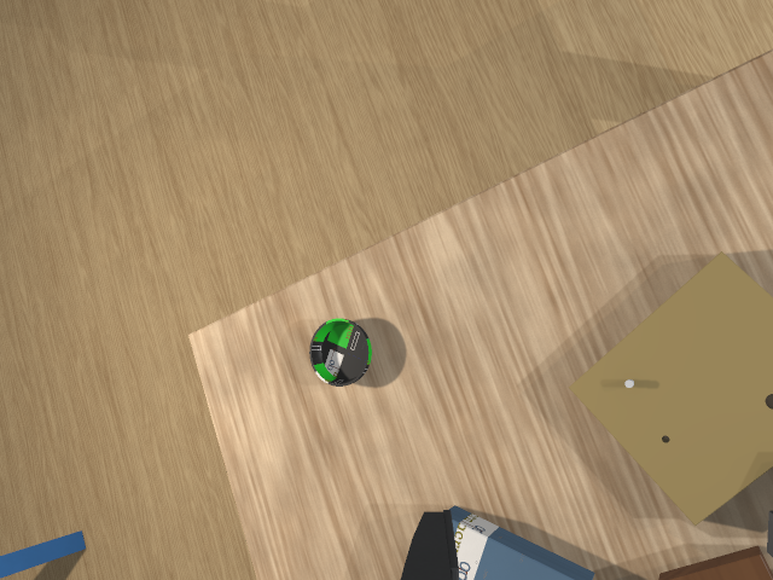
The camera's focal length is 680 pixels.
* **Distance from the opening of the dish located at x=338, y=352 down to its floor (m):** 0.010
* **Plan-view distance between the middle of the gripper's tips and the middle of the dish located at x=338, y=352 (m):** 0.235
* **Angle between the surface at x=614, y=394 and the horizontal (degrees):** 0
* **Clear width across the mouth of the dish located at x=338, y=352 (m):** 0.048
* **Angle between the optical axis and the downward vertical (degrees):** 26
